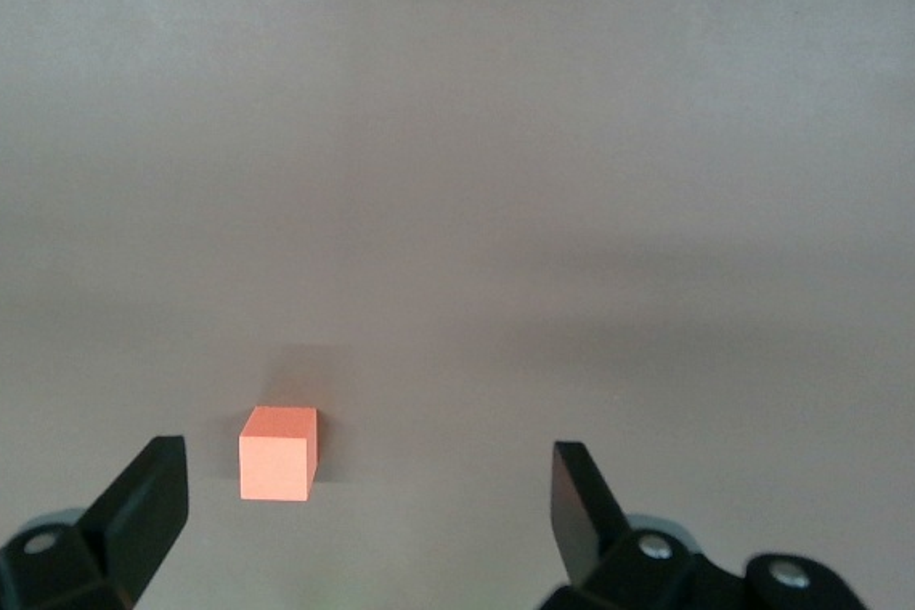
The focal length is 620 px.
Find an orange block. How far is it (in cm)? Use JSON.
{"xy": [280, 455], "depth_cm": 55.6}
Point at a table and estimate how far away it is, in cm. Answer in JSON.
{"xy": [365, 512], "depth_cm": 63.5}
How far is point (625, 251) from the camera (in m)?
0.581
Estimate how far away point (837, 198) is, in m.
0.574
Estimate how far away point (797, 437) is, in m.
0.622
